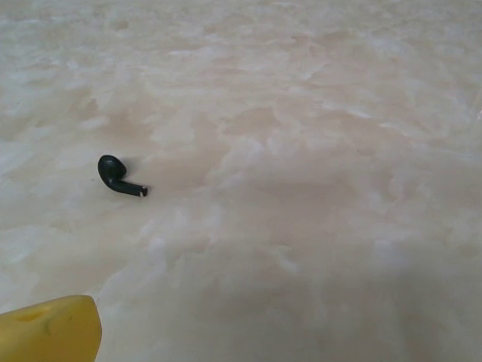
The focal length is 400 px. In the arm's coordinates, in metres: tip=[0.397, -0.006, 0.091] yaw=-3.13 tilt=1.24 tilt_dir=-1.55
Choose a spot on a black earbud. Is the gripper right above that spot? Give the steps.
Black earbud: pixel (113, 170)
Spot straight below the gripper: below the image
Gap right in the image ≈ -0.102 m
Gap up in the image ≈ 0.112 m
Image right, in the arm's axes = (cos(yaw), sin(yaw)) = (cos(-3.13), sin(-3.13)) = (-1.000, -0.012)
Image up, in the arm's axes = (-sin(yaw), cos(yaw)) = (0.012, -1.000)
Move = gap right × image right + gap up × image up = -0.102 × (-1.000, -0.012) + 0.112 × (0.012, -1.000) = (0.103, -0.111) m
New position = tip + move = (0.397, -0.006) + (0.103, -0.111) = (0.500, -0.117) m
Length of the move = √(0.103² + (-0.111)²) = 0.151 m
Lined up (within 0.02 m)? 0.151 ≥ 0.02, so no
